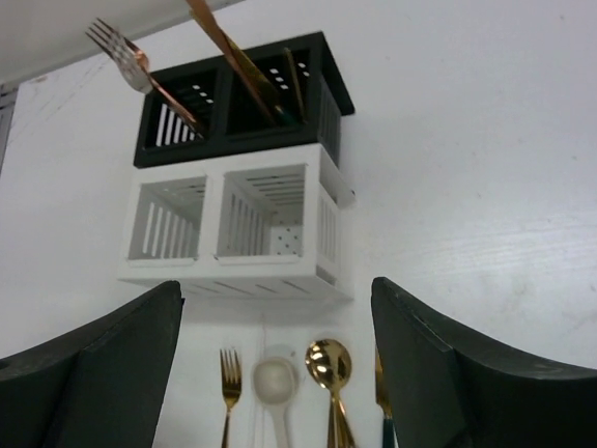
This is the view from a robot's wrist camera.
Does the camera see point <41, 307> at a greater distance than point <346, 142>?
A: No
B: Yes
B: Yes
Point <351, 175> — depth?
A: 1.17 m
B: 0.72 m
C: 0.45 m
C: 0.45 m
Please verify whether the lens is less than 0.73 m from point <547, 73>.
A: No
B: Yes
B: Yes
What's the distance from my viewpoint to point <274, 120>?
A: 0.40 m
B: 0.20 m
A: 0.40 m
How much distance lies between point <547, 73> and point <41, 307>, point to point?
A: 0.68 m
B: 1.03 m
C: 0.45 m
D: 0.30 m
A: 0.68 m
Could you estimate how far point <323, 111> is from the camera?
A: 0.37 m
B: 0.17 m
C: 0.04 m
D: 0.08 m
A: 0.37 m
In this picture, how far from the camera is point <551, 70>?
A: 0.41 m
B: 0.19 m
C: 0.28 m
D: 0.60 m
A: 0.41 m
